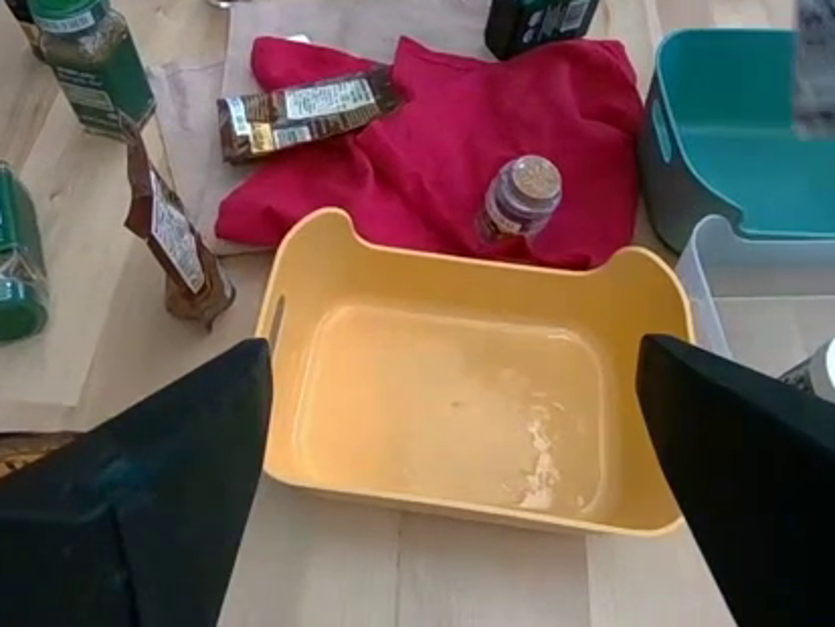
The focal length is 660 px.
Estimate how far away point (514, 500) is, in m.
0.348
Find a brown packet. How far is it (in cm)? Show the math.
Location: (298, 114)
Edges: (220, 133), (401, 96)
Size in pixels = √((401 - 220)² + (133 - 96)²) = 185 px
Actual size ≈ 12.7 cm
Depth = focal length · actual size / size in pixels = 660 · 12.7 / 185 = 45.3 cm
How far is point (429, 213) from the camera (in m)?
0.424
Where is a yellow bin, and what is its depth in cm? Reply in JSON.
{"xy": [455, 361], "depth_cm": 38.9}
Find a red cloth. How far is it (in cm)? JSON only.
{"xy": [550, 104], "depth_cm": 46.9}
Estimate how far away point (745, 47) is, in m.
0.448
